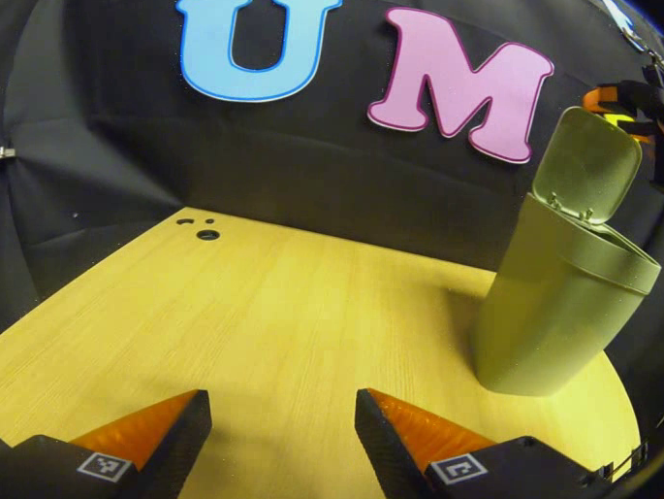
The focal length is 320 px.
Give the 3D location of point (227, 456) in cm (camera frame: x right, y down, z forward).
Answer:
(-9.6, 24.3, 23.9)

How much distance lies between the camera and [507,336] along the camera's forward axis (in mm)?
373

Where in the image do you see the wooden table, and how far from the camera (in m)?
(257, 327), 0.438 m

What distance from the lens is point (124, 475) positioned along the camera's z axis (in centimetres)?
5.2

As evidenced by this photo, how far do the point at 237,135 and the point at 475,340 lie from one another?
65.0 centimetres

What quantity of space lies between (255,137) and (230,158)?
8.5 centimetres

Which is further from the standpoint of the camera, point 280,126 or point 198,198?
point 198,198

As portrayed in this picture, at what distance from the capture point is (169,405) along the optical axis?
0.12 m

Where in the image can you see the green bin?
[553,308]

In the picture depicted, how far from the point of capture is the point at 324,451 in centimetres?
27.1

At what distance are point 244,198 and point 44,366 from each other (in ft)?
1.91

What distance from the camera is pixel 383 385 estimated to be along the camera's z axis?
0.38 meters

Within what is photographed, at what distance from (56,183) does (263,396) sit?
73.7 centimetres

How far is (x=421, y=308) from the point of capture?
57.2cm

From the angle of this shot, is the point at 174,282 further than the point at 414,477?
Yes

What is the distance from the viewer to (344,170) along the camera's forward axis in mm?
640

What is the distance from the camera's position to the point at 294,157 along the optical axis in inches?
24.83

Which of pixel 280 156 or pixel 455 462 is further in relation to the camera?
pixel 280 156

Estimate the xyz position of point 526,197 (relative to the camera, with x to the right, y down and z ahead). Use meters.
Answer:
(0.302, -0.090, 0.402)
